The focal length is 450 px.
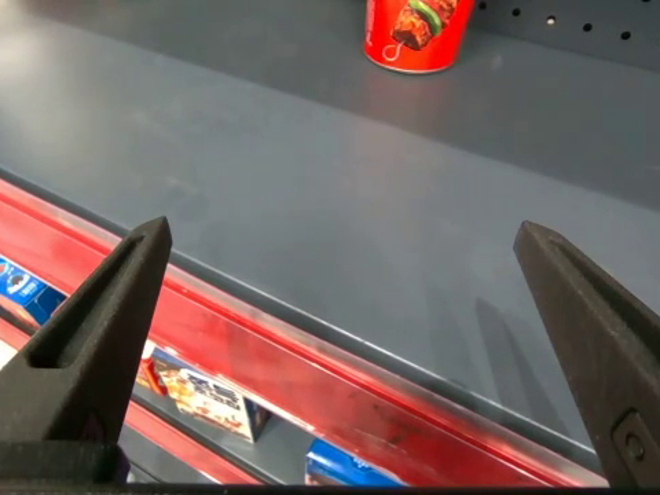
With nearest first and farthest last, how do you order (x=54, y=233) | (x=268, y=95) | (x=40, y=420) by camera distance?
(x=40, y=420)
(x=54, y=233)
(x=268, y=95)

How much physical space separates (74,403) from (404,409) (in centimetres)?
11.3

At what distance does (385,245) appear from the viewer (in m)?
0.19

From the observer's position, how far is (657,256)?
19.7 centimetres

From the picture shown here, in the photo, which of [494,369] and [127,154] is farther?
[127,154]

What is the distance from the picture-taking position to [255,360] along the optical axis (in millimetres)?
181

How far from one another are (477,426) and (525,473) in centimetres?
2.0

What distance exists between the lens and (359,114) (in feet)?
0.82

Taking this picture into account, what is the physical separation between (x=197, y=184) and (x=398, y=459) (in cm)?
14.6

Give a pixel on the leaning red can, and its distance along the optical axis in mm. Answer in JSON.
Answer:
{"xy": [417, 30], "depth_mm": 283}

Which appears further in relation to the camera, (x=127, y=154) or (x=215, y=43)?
(x=215, y=43)

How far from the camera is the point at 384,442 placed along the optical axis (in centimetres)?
16.8

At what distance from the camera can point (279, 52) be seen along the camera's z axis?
11.27 inches

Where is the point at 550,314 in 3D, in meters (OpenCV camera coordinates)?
(0.052, 0.016, 0.109)

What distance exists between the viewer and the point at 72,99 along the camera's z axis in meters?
0.25

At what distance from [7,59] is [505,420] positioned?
1.113ft

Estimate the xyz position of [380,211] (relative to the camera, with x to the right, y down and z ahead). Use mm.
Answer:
(22, -16, 206)

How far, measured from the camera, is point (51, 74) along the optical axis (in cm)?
26.6
